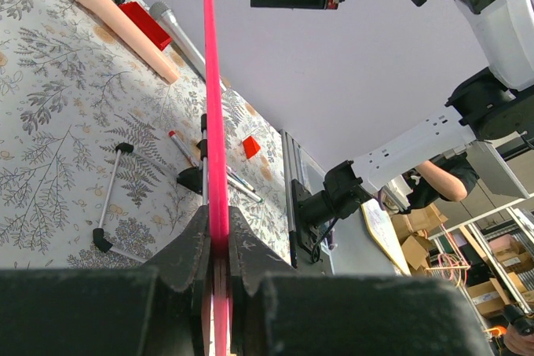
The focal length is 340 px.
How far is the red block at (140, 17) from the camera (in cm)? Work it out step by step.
Physical size ≈ 10.2 cm
Endpoints: (126, 2), (167, 45)
Apparent size = √((167 − 126)² + (45 − 2)²) = 59 px
Depth = focal length × physical size / apparent size = 340 × 10.2 / 59 = 58.8 cm
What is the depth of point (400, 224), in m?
2.991
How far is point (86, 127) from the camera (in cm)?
41.5
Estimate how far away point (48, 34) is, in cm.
45.7
